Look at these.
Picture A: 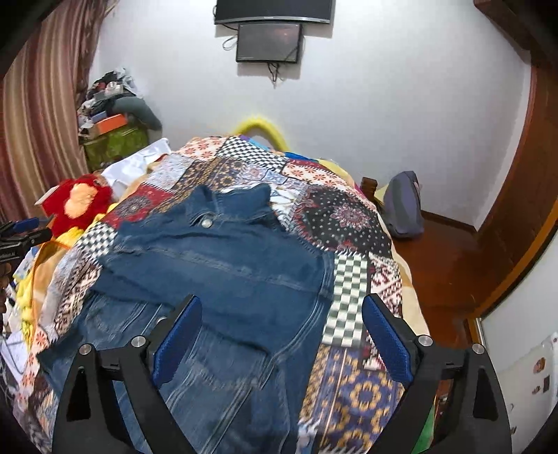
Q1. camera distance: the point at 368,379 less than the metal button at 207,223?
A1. Yes

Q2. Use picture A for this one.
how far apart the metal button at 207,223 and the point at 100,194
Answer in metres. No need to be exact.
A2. 0.56

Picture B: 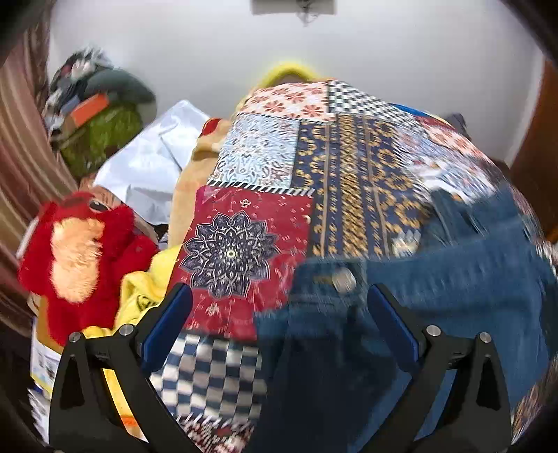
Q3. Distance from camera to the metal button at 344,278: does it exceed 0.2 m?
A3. No

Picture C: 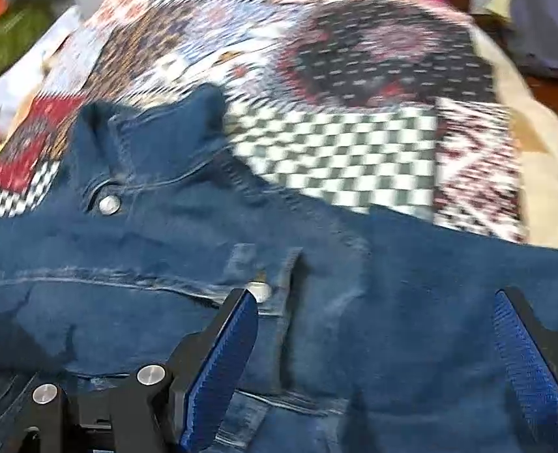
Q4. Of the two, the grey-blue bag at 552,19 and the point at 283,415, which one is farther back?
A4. grey-blue bag at 552,19

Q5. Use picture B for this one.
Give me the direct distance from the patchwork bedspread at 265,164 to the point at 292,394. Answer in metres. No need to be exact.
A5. 0.30

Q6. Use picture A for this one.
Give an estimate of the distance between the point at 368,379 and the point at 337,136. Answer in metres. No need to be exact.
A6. 1.45

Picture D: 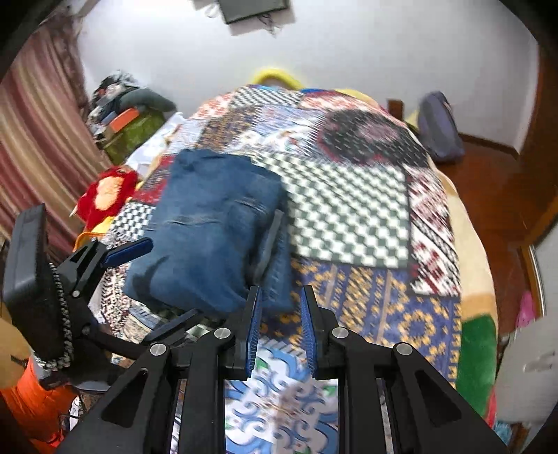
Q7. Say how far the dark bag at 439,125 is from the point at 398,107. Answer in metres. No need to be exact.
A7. 0.62

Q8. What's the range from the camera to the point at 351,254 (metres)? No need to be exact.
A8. 0.27

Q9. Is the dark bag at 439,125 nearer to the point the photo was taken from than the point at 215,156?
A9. No

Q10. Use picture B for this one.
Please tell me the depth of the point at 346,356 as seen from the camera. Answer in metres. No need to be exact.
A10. 0.15

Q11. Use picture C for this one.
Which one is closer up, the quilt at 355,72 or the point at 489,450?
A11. point at 489,450

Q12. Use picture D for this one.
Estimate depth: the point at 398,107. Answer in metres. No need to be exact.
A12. 0.65

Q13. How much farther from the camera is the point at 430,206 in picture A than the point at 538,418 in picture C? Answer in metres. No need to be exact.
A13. 1.46

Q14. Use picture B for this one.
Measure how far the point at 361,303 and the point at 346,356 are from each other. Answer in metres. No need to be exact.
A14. 0.05

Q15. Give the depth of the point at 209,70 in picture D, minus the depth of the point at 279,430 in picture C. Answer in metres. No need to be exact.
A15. 0.94

